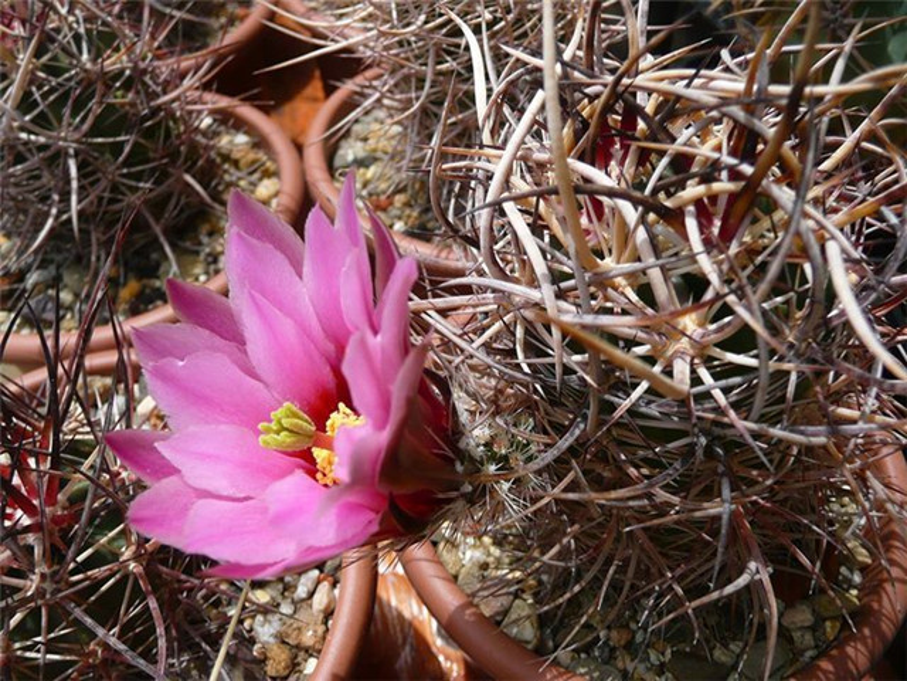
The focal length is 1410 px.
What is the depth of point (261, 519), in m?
0.165
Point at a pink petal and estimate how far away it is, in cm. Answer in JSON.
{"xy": [226, 460], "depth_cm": 17.2}
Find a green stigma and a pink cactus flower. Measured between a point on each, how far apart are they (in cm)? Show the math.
Green stigma: at (286, 430), depth: about 17.2 cm
Pink cactus flower: at (288, 400), depth: about 17.8 cm
Gap across the image: about 0.3 cm
Depth gap = 17.8 - 17.2 = 0.6 cm
Straight-line distance = sqrt(gap across the image^2 + depth gap^2) = sqrt(0.3^2 + 0.6^2) = 0.7 cm
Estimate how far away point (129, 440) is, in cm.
17.7
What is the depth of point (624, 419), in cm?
17.7
